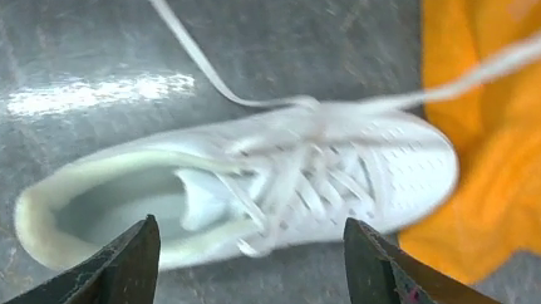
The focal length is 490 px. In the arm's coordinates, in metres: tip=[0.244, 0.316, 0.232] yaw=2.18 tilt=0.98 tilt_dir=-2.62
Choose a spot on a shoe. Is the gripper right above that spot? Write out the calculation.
Shoe: pixel (257, 184)
Spot straight below the gripper: (226, 228)
Offset right in the image ~ 0.017 m
Offset up in the image ~ 0.023 m
Image right, in the arm's axes = (cos(yaw), sin(yaw)) = (cos(2.18), sin(2.18)) = (-0.572, 0.820)
Image up, in the arm's axes = (-sin(yaw), cos(yaw)) = (-0.820, -0.572)
Move = offset right * image right + offset up * image up = 0.017 * (-0.572, 0.820) + 0.023 * (-0.820, -0.572) = (-0.029, 0.001) m
Target = tip + move = (0.244, 0.316) + (-0.029, 0.001) = (0.215, 0.317) m
Length of the move = sqrt((-0.029)**2 + 0.001**2) = 0.029 m
Lined up (within 0.02 m)? 0.029 >= 0.02, so no
